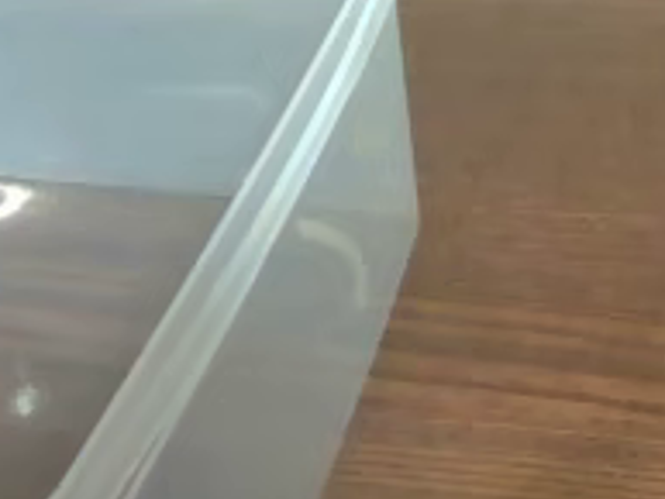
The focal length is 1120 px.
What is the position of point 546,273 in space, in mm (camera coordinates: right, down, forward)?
(60, 7, 308)

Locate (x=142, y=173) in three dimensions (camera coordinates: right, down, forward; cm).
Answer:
(-5.6, -2.4, 36.8)

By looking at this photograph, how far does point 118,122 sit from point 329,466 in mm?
136

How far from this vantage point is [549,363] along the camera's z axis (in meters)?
0.286

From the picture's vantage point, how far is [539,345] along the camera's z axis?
29.0 cm

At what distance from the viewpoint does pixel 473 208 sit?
1.089 feet

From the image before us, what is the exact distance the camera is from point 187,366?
184mm

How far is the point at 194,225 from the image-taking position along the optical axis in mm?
353

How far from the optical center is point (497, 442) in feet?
0.893

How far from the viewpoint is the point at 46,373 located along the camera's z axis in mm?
322

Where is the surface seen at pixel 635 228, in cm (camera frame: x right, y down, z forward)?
(8.7, -0.6, 31.2)

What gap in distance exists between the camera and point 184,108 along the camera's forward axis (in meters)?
0.344

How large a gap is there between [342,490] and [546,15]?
7.95 inches

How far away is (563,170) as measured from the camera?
0.336 m
